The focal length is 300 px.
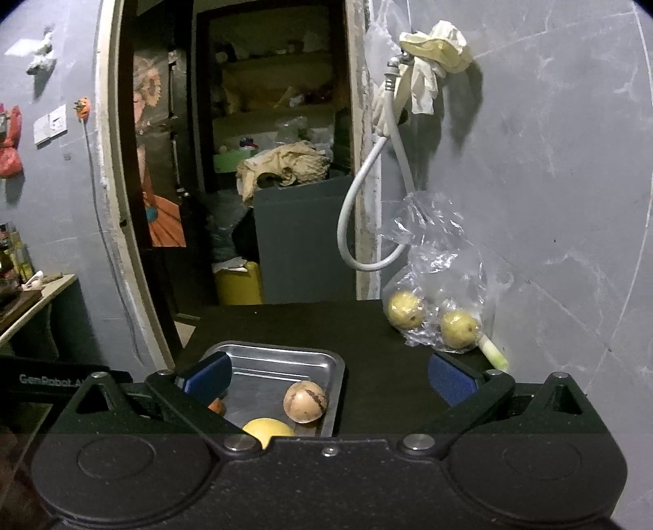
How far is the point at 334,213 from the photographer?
45.26 inches

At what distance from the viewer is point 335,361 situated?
396mm

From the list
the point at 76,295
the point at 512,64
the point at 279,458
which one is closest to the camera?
the point at 279,458

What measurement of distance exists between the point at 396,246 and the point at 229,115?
5.212 feet

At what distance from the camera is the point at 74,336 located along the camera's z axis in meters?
0.851

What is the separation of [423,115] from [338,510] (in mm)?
728

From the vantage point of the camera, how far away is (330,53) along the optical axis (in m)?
1.556

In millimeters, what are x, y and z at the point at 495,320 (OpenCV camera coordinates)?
(240, 59, 396)

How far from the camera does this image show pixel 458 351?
0.411m

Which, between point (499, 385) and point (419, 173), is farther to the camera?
point (419, 173)

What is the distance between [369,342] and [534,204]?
0.306 meters

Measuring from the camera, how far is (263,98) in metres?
1.686

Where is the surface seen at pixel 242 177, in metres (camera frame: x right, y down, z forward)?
(-0.476, -0.550, 1.522)

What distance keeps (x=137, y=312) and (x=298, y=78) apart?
1.672 m

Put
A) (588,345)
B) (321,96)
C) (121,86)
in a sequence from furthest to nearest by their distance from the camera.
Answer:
(321,96), (121,86), (588,345)

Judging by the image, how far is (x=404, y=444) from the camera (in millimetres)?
53

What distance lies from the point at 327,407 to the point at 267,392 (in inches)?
3.46

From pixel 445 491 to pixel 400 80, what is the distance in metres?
0.622

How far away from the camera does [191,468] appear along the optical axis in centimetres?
4.3

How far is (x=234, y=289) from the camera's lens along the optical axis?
173.3 cm

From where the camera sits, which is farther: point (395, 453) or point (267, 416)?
point (267, 416)

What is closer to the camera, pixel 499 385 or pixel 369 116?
pixel 499 385

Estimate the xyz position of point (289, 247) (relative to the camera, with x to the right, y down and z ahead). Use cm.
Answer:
(-16.5, -12.8, 118.9)
